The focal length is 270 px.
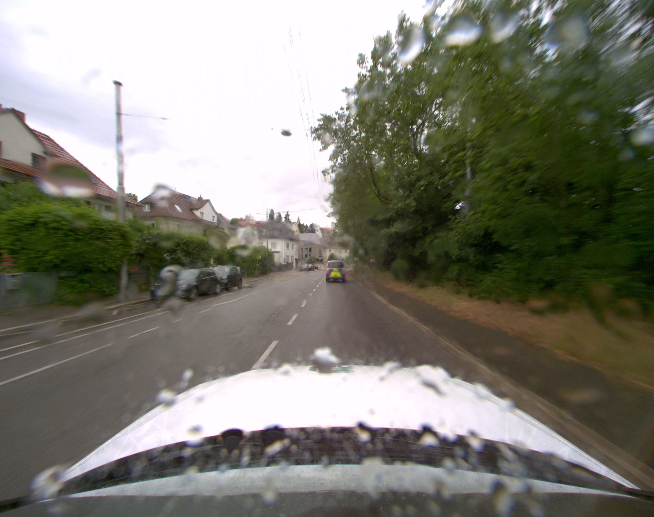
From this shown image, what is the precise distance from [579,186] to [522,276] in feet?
8.28

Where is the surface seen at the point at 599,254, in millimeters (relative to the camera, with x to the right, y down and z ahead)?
(5737, -82, 5640)

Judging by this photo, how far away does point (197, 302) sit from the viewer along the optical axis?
11541 millimetres

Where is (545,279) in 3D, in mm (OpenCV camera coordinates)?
(5446, 508, 6660)

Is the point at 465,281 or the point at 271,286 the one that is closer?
the point at 465,281

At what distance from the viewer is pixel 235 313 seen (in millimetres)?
8827

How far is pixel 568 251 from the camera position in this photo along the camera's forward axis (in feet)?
21.7

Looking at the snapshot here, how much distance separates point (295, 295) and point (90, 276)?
8582mm

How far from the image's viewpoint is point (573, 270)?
20.1 ft

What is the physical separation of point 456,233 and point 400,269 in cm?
1197

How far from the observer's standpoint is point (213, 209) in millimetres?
43429

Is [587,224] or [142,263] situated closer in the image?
[587,224]

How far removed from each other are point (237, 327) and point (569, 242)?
27.3 ft

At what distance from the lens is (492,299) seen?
9.22 meters

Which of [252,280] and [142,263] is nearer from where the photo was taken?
[142,263]

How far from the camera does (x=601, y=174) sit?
16.9 feet

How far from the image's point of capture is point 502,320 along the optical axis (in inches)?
249

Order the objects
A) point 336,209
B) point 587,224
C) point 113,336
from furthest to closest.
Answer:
1. point 336,209
2. point 587,224
3. point 113,336

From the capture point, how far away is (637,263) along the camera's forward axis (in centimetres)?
512

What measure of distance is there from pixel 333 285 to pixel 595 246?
15.1 m

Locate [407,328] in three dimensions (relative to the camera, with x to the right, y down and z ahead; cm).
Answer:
(194, 167, 648)

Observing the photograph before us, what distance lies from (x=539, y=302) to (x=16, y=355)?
38.2 ft

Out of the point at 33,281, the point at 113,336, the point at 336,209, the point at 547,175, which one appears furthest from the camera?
the point at 336,209
